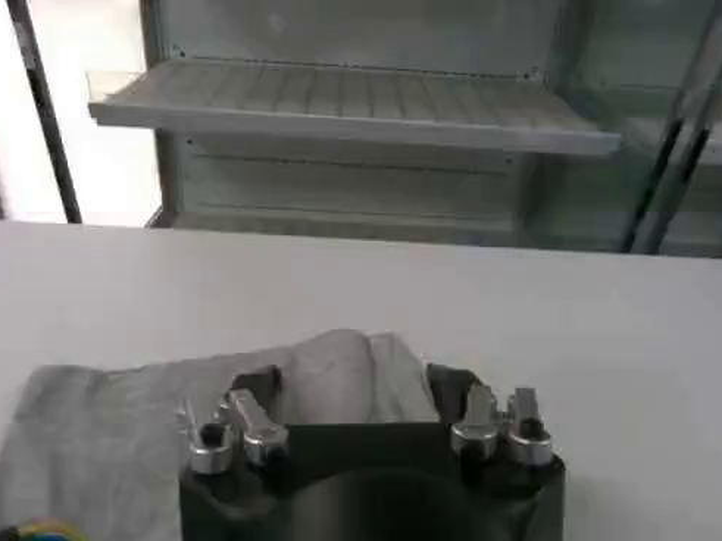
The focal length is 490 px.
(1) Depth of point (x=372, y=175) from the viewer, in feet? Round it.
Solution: 4 ft, roughly.
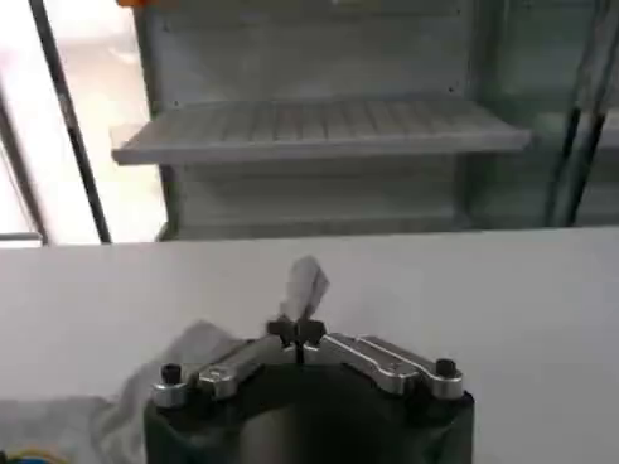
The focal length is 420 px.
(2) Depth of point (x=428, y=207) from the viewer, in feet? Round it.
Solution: 4 ft, roughly.
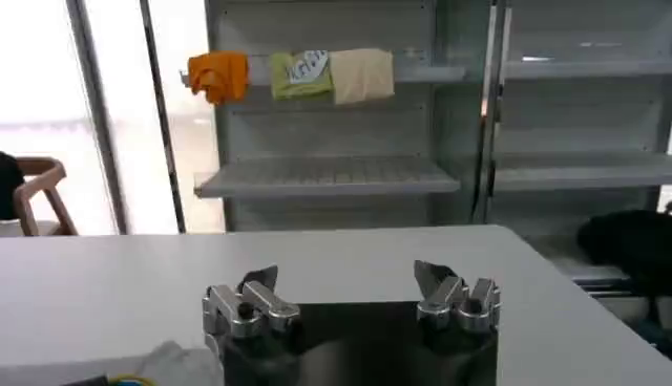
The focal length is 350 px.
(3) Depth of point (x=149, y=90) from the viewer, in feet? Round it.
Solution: 5 ft, roughly.
